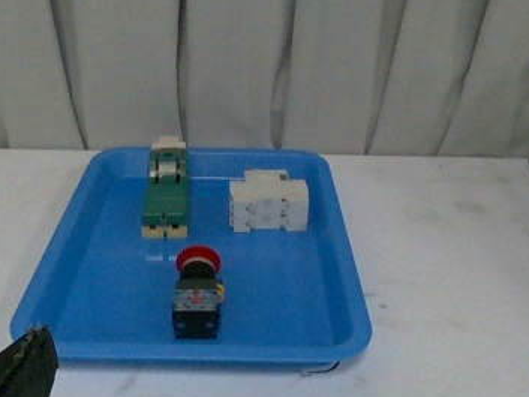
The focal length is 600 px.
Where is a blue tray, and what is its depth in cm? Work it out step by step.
Location: (102, 283)
Endpoints: (44, 251), (353, 261)
Apparent span = sqrt((353 - 44)**2 + (261 - 251)**2) = 309 px
True span ~ 26.0 cm
Distance = focal length * true span / apparent span = 600 * 26.0 / 309 = 50.5 cm
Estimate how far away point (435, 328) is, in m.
0.48
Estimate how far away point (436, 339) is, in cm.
47.2
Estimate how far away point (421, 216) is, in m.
0.63
